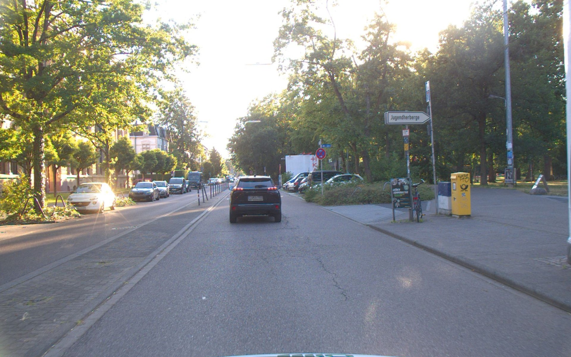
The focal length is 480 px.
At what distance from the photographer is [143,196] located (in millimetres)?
36014

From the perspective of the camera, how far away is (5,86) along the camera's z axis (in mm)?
16298

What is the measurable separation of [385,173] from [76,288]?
23910mm

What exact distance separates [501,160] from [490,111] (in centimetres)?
319

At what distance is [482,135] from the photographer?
109ft

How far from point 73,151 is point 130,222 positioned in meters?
23.4

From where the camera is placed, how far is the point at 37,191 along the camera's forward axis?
20042mm

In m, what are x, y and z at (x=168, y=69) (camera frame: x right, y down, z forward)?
(-6.17, -5.14, 24.34)

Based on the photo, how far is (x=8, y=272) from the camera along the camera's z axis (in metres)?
8.26

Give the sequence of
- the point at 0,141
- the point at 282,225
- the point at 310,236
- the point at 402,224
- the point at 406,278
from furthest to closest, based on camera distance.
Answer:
the point at 0,141, the point at 282,225, the point at 402,224, the point at 310,236, the point at 406,278

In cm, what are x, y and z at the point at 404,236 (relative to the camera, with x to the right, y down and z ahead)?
(274, 139, 1151)

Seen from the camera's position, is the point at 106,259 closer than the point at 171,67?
Yes

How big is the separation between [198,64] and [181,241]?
12457 millimetres

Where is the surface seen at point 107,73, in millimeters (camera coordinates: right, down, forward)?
(-6738, -3578, 17740)

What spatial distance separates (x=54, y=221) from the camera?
62.1 feet

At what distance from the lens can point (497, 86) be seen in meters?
32.2

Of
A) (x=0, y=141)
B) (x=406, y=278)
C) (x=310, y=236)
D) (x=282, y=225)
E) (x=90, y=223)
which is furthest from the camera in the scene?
(x=0, y=141)

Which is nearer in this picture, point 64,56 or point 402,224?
point 402,224

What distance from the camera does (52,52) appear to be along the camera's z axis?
58.7 ft

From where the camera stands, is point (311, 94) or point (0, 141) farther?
point (311, 94)

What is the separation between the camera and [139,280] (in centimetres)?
731

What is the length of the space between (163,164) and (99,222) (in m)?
58.1

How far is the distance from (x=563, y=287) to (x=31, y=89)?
54.0 ft
